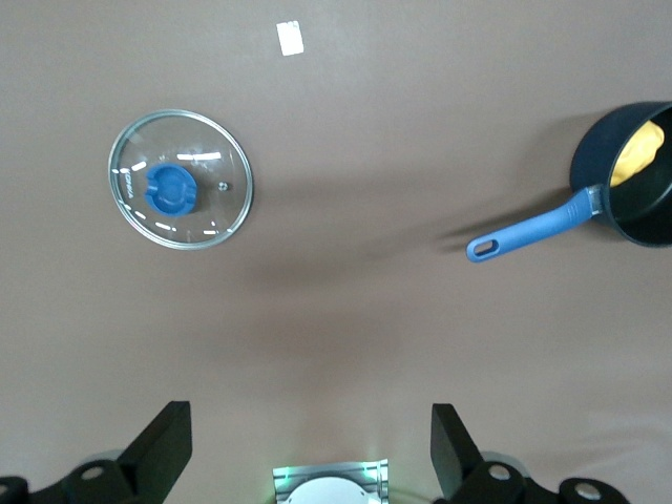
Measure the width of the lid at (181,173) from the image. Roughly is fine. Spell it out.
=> Seventeen centimetres
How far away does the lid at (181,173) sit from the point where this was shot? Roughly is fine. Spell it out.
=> Forty-five centimetres
